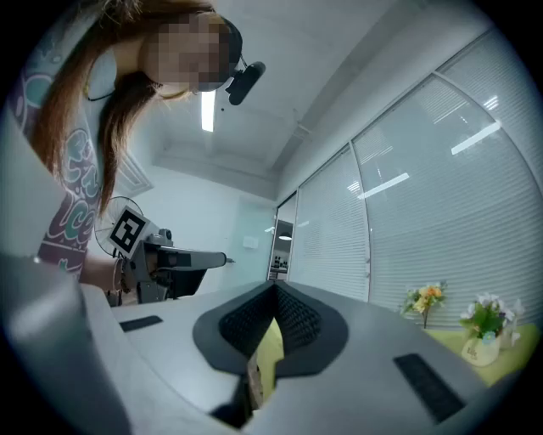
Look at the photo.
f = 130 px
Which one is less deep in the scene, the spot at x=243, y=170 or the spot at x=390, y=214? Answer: spot at x=390, y=214
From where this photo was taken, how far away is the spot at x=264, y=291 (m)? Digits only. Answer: 0.09
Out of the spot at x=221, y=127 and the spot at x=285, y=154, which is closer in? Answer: spot at x=221, y=127
